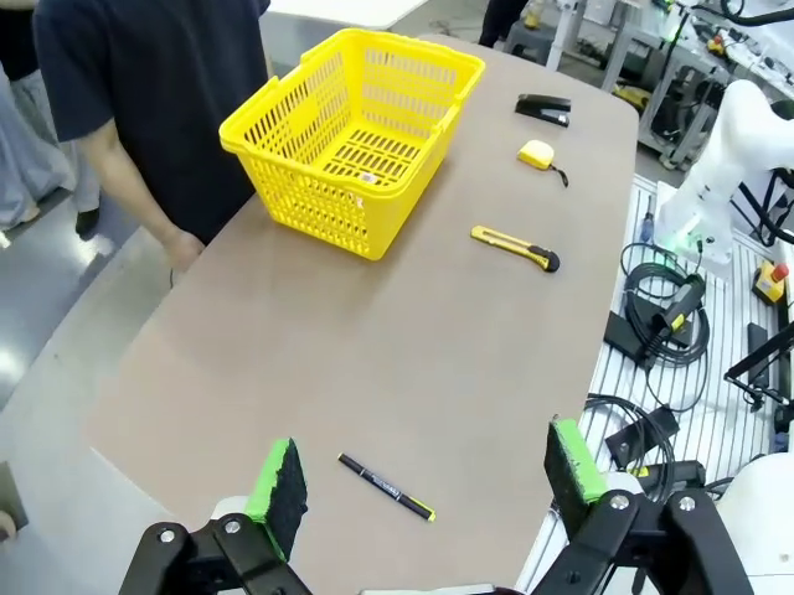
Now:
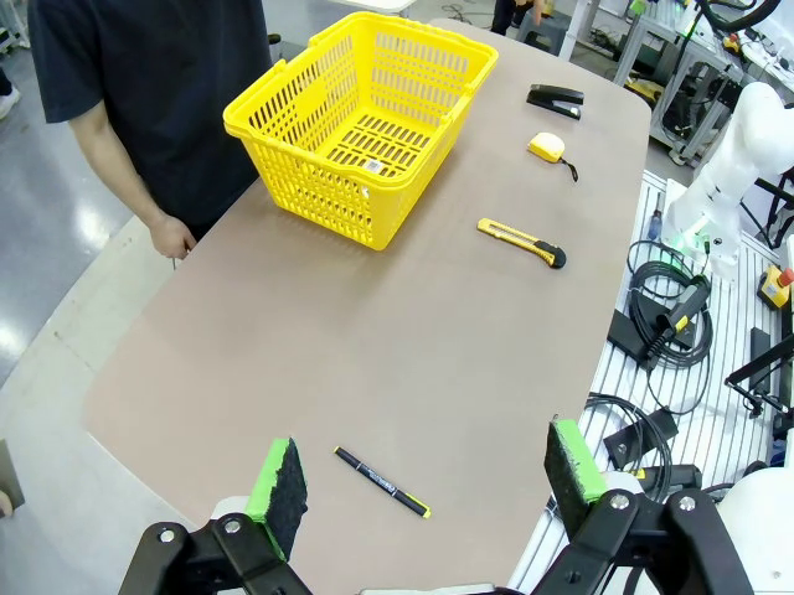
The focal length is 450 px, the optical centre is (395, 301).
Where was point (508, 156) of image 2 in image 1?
[498, 165]
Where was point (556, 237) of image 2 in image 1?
[549, 241]
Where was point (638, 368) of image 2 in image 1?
[636, 368]
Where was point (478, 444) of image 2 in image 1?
[479, 446]
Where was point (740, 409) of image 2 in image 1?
[740, 404]
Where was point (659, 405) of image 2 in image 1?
[659, 404]
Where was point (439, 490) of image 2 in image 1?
[441, 493]
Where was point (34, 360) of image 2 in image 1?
[34, 381]
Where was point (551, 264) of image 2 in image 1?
[545, 268]
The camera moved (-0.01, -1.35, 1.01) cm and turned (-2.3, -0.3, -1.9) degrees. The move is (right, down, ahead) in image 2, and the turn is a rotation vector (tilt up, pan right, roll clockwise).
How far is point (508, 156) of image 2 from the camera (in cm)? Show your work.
Match in image 1: (498, 165)
Lens distortion: too large to triangulate
Depth ≈ 75.2 cm
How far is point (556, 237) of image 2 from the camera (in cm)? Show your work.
Match in image 1: (549, 241)
Lens distortion: too large to triangulate
Depth ≈ 67.7 cm
